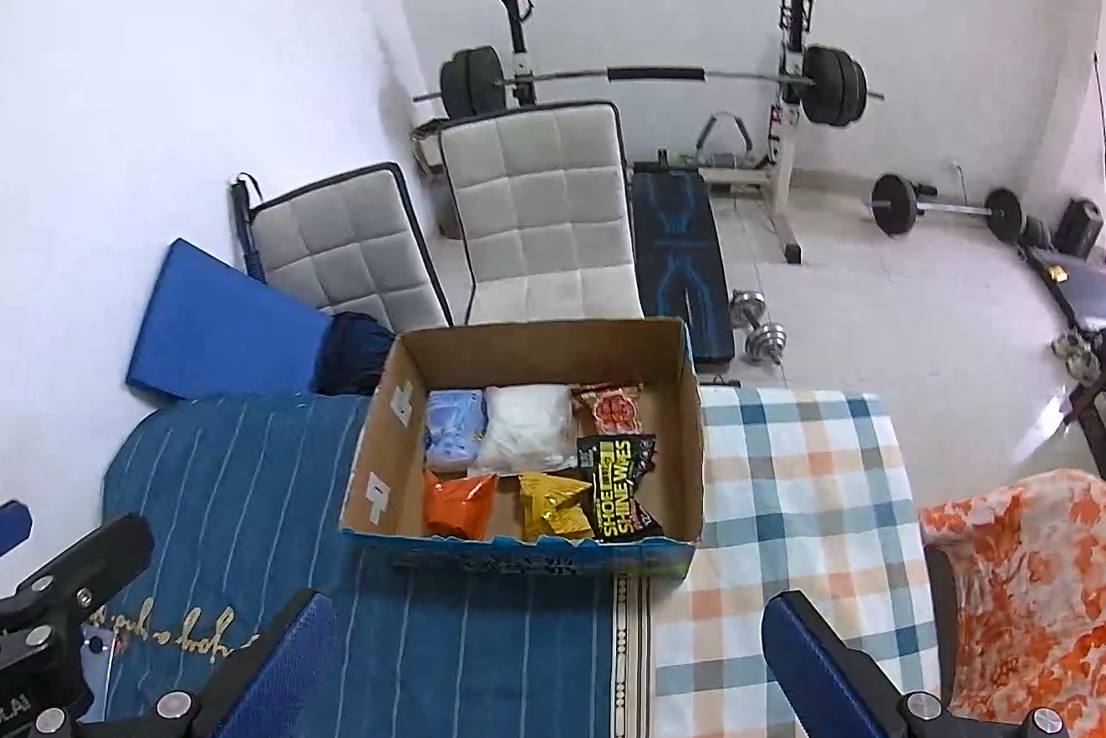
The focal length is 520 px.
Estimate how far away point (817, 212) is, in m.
2.002
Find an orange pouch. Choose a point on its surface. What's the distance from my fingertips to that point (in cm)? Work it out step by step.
Where the fingertips would meet: at (548, 591), depth ≈ 12.9 cm
Orange pouch: at (458, 506), depth ≈ 58.3 cm
Forward = object depth - fingertip depth = 58.3 - 12.9 = 45.4 cm
Right of the fingertips ≈ -9.9 cm
Down from the fingertips ≈ 3.0 cm
Straight-line distance = sqrt(forward^2 + right^2 + down^2) = sqrt(45.4^2 + (-9.9)^2 + 3.0^2) = 46.6 cm
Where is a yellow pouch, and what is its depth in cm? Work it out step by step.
Position in the image: (551, 502)
Opposite edges: (519, 507), (582, 505)
Size in the image = sqrt((582 - 519)^2 + (507 - 505)^2) = 63 px
Actual size ≈ 7.1 cm
Distance = focal length * actual size / size in the image = 520 * 7.1 / 63 = 58.6 cm
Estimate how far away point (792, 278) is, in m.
1.778
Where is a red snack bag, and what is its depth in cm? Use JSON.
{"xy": [612, 407], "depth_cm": 61.6}
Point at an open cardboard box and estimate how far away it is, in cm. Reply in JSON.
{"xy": [376, 448], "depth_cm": 58.6}
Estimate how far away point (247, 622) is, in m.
0.571
